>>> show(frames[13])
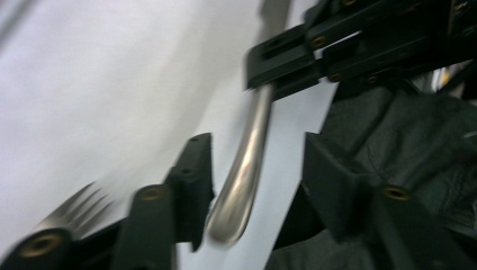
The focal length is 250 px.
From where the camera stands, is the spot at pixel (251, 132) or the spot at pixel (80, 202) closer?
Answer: the spot at pixel (251, 132)
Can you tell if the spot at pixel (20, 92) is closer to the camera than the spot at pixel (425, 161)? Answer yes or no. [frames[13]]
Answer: yes
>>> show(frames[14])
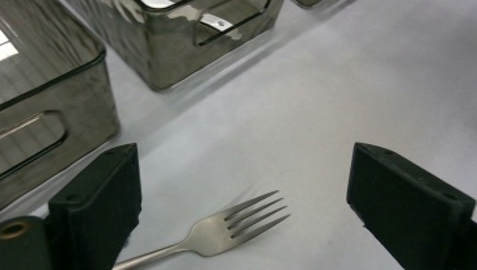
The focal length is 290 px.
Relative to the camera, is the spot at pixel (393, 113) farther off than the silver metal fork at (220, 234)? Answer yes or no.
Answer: yes
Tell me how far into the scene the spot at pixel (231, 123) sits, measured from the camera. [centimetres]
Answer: 22.4 cm
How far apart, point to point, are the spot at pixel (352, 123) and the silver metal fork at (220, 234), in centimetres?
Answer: 14.9 cm
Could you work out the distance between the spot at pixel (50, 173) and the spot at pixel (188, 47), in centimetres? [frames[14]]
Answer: 12.3 cm
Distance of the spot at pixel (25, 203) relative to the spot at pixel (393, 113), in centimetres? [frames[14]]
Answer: 29.5 cm
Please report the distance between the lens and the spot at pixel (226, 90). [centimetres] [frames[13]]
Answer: 19.4 cm
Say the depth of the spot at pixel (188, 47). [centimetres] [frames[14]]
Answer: 20.5 cm
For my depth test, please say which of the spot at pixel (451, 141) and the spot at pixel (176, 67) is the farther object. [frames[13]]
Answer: the spot at pixel (451, 141)
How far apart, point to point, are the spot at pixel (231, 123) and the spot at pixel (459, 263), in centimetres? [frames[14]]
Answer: 17.0 cm
